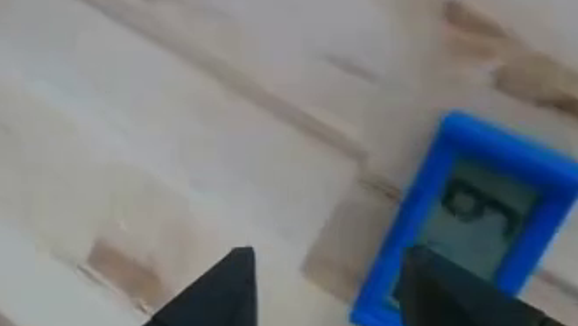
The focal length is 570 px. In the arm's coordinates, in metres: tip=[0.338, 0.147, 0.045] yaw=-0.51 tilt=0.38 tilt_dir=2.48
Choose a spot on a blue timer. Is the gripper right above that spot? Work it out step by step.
Blue timer: pixel (472, 226)
Spot straight below the gripper: (394, 182)
Gap right in the picture ≈ 0.021 m
Gap up in the picture ≈ -0.010 m
Picture right, in the arm's axes = (cos(yaw), sin(yaw)) = (cos(-0.51), sin(-0.51)) = (0.873, -0.488)
Picture up, in the arm's axes = (-sin(yaw), cos(yaw)) = (0.488, 0.873)
Move = gap right × picture right + gap up × picture up = 0.021 × (0.873, -0.488) + (-0.010) × (0.488, 0.873) = (0.013, -0.019) m
Target = tip + move = (0.338, 0.147) + (0.013, -0.019) = (0.351, 0.128) m
Distance to move = √(0.013² + (-0.019)²) = 0.023 m
Lined up (within 0.02 m)? 0.023 ≥ 0.02, so no
